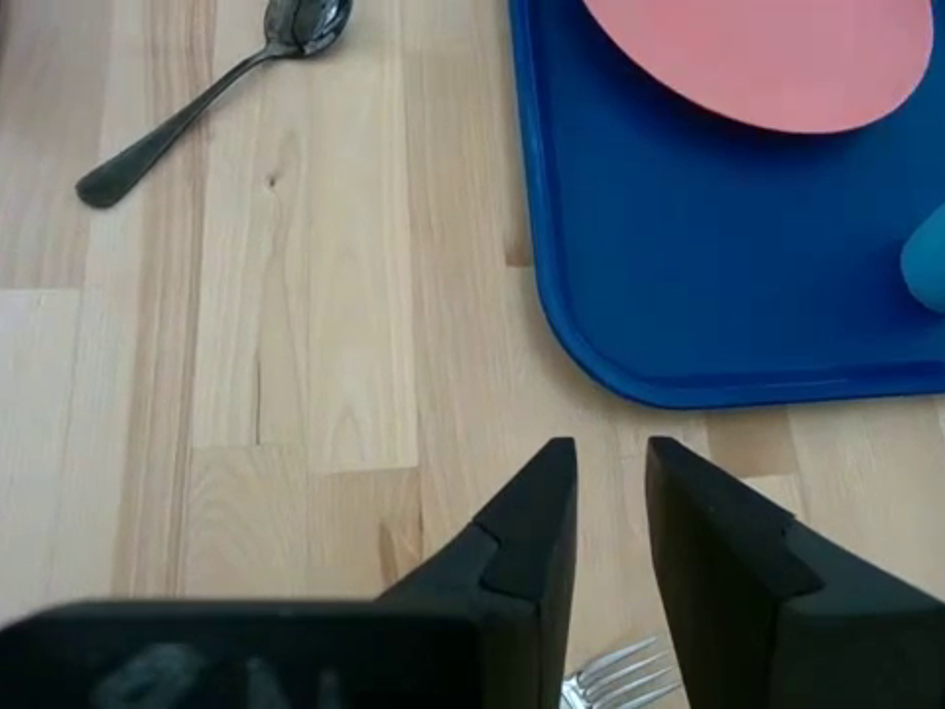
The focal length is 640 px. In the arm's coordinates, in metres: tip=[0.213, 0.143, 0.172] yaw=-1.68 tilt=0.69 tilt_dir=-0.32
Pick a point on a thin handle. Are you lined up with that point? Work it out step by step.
Thin handle: pixel (109, 184)
Spot straight below the gripper: (514, 527)
Offset right in the image ≈ -0.196 m
Offset up in the image ≈ 0.153 m
Image right, in the arm's axes = (cos(yaw), sin(yaw)) = (cos(-1.68), sin(-1.68)) = (-0.109, -0.994)
Image up, in the arm's axes = (-sin(yaw), cos(yaw)) = (0.994, -0.109)
Move = offset right × image right + offset up × image up = -0.196 × (-0.109, -0.994) + 0.153 × (0.994, -0.109) = (0.173, 0.178) m
New position = tip + move = (0.213, 0.143) + (0.173, 0.178) = (0.386, 0.321) m
Distance to move = √(0.173² + 0.178²) = 0.248 m
Lined up (within 0.02 m)? 0.248 ≥ 0.02, so no
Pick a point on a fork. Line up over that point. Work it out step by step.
Fork: pixel (625, 680)
Spot straight below the gripper: (514, 527)
Offset right in the image ≈ 0.053 m
Offset up in the image ≈ -0.067 m
Image right, in the arm's axes = (cos(yaw), sin(yaw)) = (cos(-1.68), sin(-1.68)) = (-0.109, -0.994)
Image up, in the arm's axes = (-sin(yaw), cos(yaw)) = (0.994, -0.109)
Move = offset right × image right + offset up × image up = 0.053 × (-0.109, -0.994) + (-0.067) × (0.994, -0.109) = (-0.072, -0.045) m
New position = tip + move = (0.213, 0.143) + (-0.072, -0.045) = (0.141, 0.098) m
Distance to move = √((-0.072)² + (-0.045)²) = 0.085 m
Lined up to begin with (within 0.02 m)? 0.085 ≥ 0.02, so no
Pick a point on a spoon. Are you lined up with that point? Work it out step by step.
Spoon: pixel (296, 28)
Spot straight below the gripper: (514, 527)
Offset right in the image ≈ -0.123 m
Offset up in the image ≈ 0.249 m
Image right, in the arm's axes = (cos(yaw), sin(yaw)) = (cos(-1.68), sin(-1.68)) = (-0.109, -0.994)
Image up, in the arm's axes = (-sin(yaw), cos(yaw)) = (0.994, -0.109)
Move = offset right × image right + offset up × image up = -0.123 × (-0.109, -0.994) + 0.249 × (0.994, -0.109) = (0.261, 0.095) m
New position = tip + move = (0.213, 0.143) + (0.261, 0.095) = (0.474, 0.238) m
Distance to move = √(0.261² + 0.095²) = 0.278 m
Lined up (within 0.02 m)? 0.278 ≥ 0.02, so no
